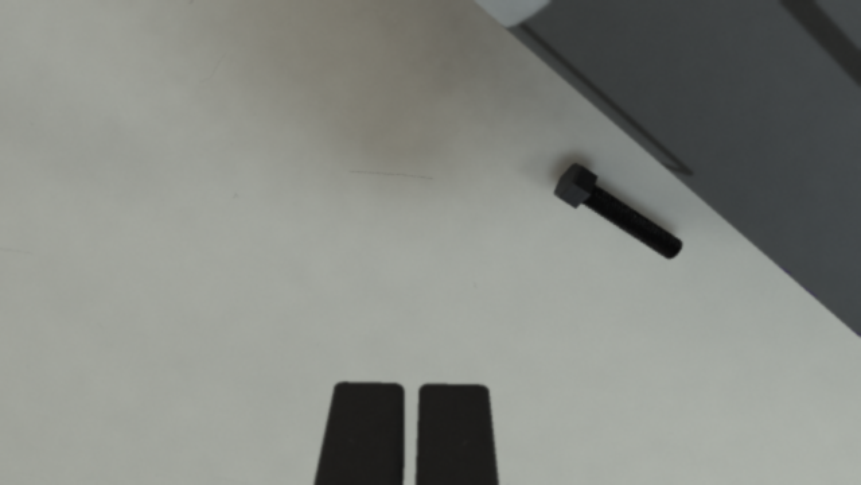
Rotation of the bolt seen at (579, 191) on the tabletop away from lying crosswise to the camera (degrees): 30°
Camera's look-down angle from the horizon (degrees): 48°
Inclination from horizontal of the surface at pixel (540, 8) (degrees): 40°
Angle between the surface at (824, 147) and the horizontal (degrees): 20°
